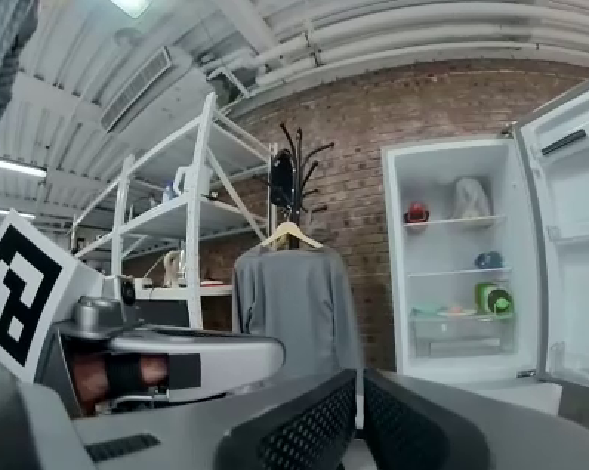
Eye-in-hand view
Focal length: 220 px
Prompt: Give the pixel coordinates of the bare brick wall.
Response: (332, 130)

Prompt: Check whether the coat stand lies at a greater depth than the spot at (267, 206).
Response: no

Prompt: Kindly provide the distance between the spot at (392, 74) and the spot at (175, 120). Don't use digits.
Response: one hundred ninety-one centimetres

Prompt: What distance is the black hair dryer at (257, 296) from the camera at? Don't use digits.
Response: not visible

